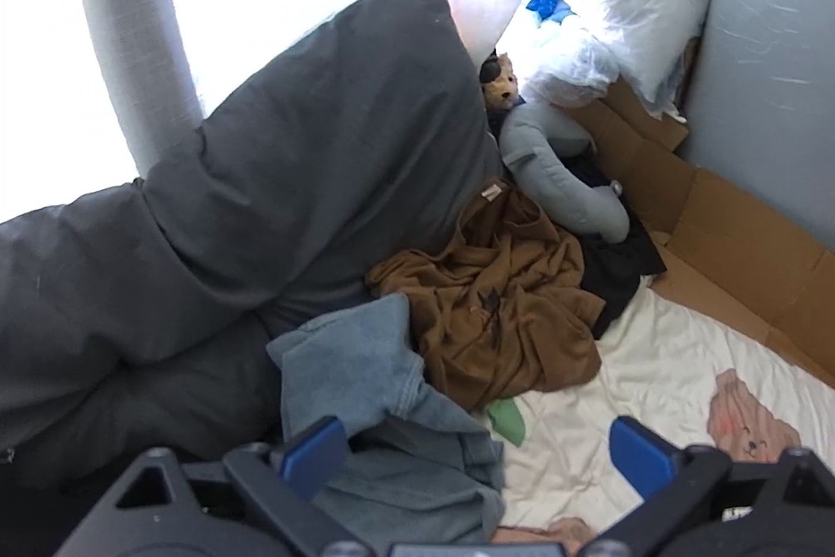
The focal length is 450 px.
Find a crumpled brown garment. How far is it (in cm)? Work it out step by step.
Position in the image: (511, 306)
Edges: (453, 231), (554, 390)
Span in pixels = sqrt((554 - 453)^2 + (390 - 231)^2) = 188 px
Physical span: about 27.6 cm
Depth = focal length * physical span / span in pixels = 450 * 27.6 / 188 = 66.1 cm
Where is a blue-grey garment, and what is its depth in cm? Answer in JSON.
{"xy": [383, 410], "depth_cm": 41.7}
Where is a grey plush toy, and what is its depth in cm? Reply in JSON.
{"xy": [559, 167], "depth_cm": 67.7}
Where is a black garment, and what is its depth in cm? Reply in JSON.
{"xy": [614, 277], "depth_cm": 69.7}
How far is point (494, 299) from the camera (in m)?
0.657
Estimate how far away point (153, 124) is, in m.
0.367
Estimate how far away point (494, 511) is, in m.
0.521
